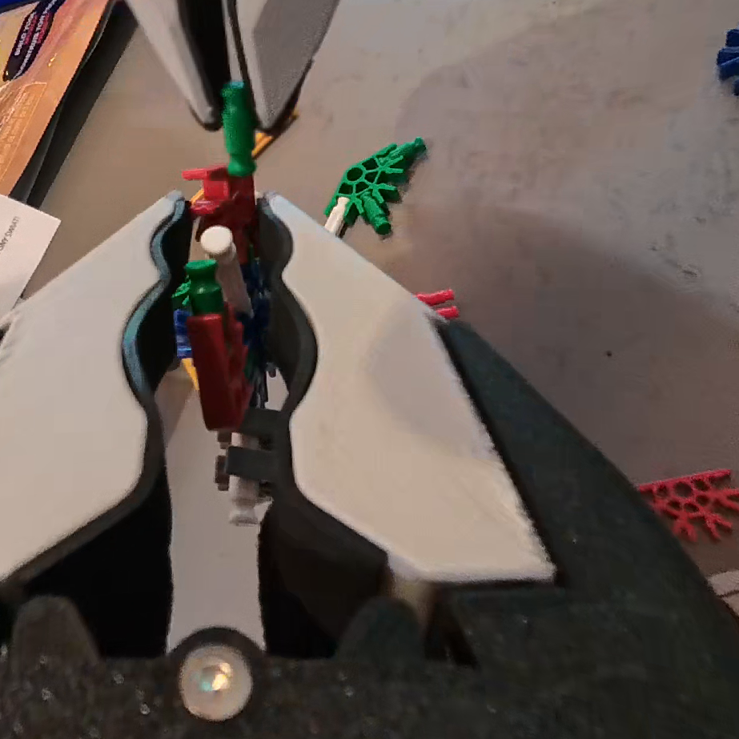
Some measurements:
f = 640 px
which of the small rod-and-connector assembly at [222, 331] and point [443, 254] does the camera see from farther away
point [443, 254]
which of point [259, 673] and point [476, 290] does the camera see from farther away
point [476, 290]
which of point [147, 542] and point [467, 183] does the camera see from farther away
point [467, 183]
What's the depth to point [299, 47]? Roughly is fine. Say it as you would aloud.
ten centimetres
